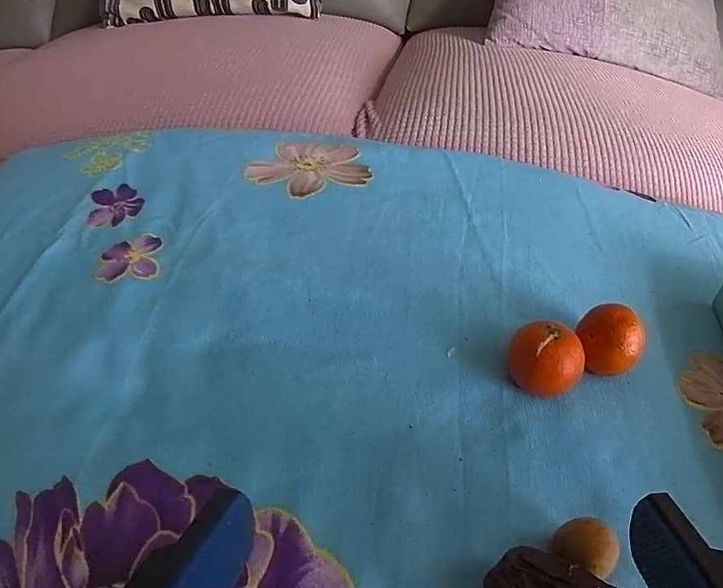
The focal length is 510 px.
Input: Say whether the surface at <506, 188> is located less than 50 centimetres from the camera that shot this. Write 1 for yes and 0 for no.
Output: 1
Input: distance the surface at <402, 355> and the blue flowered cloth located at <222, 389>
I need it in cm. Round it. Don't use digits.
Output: Eight centimetres
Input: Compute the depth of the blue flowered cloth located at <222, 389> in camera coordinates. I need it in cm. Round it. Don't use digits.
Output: Twenty-one centimetres
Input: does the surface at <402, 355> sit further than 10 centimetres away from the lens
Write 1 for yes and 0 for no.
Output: 1
